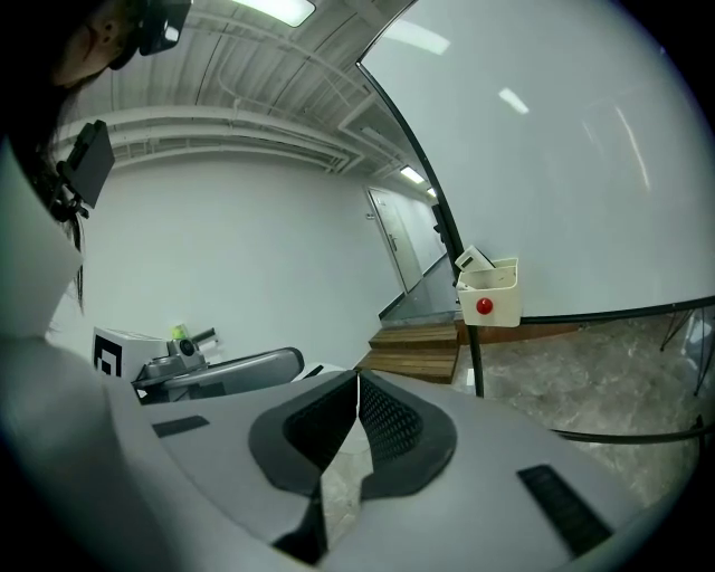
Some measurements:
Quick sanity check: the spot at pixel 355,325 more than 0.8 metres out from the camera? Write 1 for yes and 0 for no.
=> 1
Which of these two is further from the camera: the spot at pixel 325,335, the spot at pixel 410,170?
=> The spot at pixel 410,170 is the farther one.
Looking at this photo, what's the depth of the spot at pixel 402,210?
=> 3.6 metres, roughly.
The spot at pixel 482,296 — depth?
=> About 0.3 metres.
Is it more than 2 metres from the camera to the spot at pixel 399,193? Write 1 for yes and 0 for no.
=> 1
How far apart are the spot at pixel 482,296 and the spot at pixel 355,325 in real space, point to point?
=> Approximately 1.7 metres.
